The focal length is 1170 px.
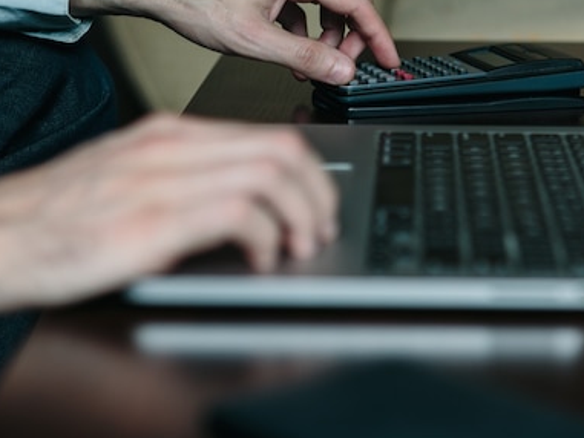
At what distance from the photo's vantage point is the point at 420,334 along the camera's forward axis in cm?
57

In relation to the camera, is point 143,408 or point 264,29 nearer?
point 143,408

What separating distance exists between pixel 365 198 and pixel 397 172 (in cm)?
7

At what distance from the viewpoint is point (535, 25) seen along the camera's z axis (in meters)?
1.98

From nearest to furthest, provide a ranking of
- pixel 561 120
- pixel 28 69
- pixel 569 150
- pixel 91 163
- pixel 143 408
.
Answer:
pixel 143 408 < pixel 91 163 < pixel 569 150 < pixel 561 120 < pixel 28 69

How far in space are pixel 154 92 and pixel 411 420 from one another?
1960 millimetres

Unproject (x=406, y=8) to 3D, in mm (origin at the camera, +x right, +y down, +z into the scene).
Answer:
(205, -375, 2088)

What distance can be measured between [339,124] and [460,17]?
110cm

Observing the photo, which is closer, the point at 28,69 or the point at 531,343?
the point at 531,343

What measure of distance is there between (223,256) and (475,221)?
0.15 m

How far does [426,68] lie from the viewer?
111 centimetres

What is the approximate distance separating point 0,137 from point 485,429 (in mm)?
852

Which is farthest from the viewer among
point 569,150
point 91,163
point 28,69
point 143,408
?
point 28,69

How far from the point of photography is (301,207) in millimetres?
602

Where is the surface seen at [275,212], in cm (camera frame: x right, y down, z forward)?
(-1, 0, 61)

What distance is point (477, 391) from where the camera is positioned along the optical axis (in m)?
0.47

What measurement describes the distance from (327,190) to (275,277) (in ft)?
0.19

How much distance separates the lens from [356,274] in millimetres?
596

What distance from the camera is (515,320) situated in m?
0.59

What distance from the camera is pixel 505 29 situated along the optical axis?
1.99 metres

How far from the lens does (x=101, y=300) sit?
0.62 meters

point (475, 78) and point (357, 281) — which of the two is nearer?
point (357, 281)

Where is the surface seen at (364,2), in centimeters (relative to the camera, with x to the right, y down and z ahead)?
(7, -20, 111)
